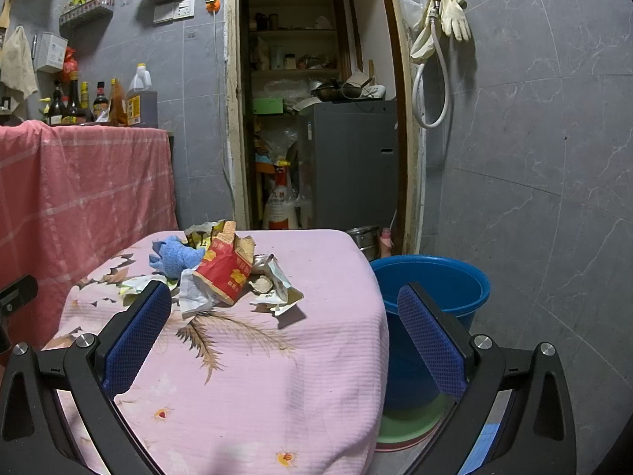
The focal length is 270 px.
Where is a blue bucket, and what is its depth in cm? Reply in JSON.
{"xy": [456, 285], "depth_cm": 48.1}
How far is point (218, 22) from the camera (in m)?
0.844
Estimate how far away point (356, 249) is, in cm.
45.6
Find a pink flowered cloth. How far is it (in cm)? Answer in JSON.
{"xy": [240, 394], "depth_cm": 18.5}
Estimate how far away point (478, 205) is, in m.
0.763
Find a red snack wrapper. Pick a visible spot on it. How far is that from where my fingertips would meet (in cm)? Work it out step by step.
Where the fingertips would meet: at (283, 278), depth ≈ 12.9 cm
Red snack wrapper: at (223, 269), depth ≈ 31.2 cm
Forward = object depth - fingertip depth = 31.2 - 12.9 = 18.3 cm
Right of the fingertips ≈ -6.9 cm
Down from the fingertips ≈ 4.1 cm
Distance = √(forward² + right² + down²) = √(18.3² + (-6.9)² + 4.1²) = 20.0 cm
